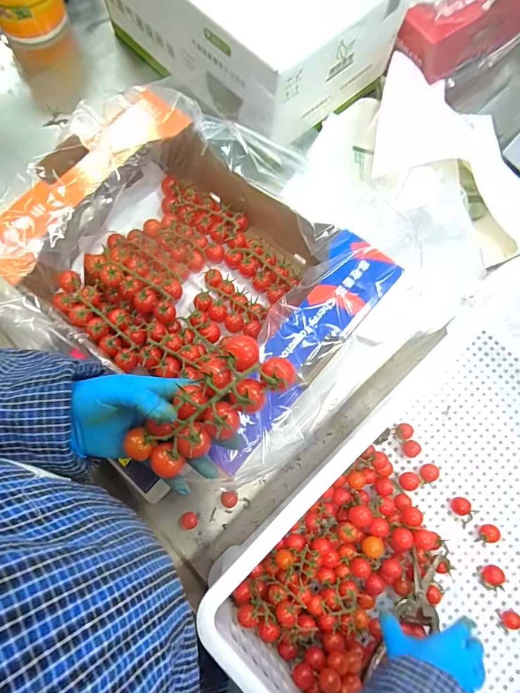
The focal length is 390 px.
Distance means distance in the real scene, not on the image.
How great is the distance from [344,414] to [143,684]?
1.552 ft

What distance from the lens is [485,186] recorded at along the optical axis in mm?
754

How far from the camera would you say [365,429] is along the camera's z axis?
451 mm

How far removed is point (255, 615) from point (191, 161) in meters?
0.580

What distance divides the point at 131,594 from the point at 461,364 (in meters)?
0.593

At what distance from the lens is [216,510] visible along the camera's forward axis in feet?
1.806

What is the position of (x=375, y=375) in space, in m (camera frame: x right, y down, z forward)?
(0.179, 0.056, 0.645)

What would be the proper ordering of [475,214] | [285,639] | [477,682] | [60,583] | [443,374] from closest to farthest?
[60,583] → [477,682] → [285,639] → [443,374] → [475,214]

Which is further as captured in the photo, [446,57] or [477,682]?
[446,57]

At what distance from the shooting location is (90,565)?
0.679 feet

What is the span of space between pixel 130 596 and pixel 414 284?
631 millimetres

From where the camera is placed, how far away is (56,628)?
0.168m

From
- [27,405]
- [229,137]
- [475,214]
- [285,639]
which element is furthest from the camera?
[475,214]

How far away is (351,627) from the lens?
1.495 ft

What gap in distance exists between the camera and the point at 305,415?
0.611 metres

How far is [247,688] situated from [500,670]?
38.2cm

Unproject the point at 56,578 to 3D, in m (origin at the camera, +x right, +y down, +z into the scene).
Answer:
(-0.108, 0.124, 0.182)

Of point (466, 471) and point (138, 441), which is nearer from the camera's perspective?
point (138, 441)

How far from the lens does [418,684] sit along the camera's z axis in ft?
1.052

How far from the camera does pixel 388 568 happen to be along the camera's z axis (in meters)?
0.505

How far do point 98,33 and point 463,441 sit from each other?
1.036 m

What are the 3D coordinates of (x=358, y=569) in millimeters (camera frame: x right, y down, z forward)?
(128, 303, 501)

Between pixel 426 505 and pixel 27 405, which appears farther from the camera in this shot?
pixel 426 505
